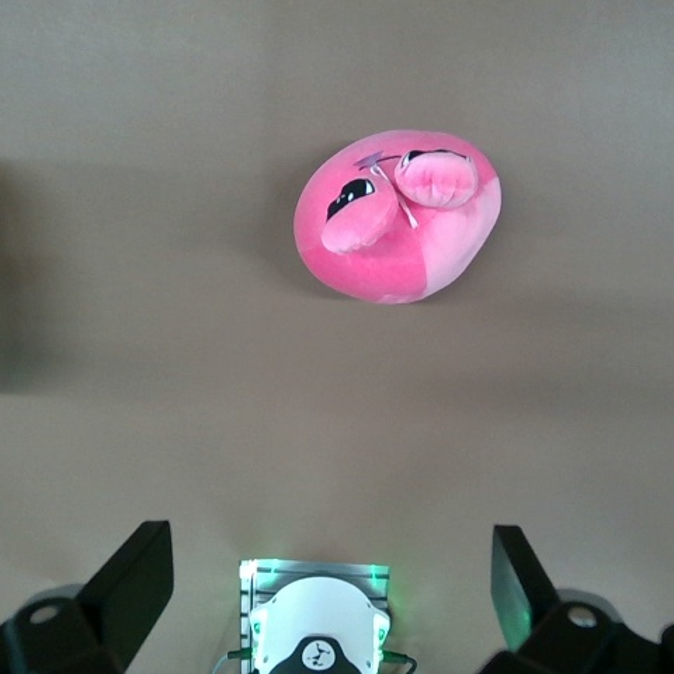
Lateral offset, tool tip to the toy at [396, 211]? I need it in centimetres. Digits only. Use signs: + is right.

+2.8

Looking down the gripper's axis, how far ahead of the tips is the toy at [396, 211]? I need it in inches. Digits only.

8.6

